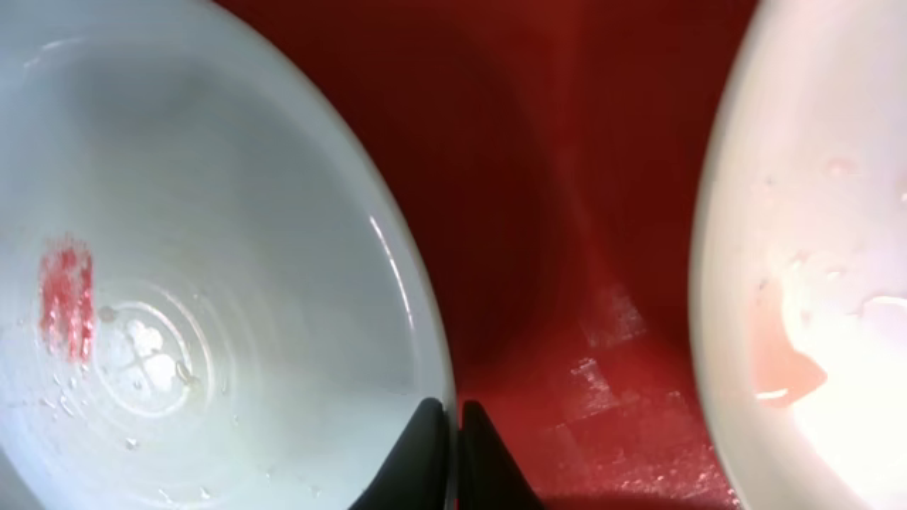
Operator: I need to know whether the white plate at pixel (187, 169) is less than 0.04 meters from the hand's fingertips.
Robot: No
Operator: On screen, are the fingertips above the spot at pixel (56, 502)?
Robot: Yes
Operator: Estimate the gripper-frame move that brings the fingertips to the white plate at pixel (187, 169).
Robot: 0.065 meters left, 0.043 meters up, 0.039 meters forward
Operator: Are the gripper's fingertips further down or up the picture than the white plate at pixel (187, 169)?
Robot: Down
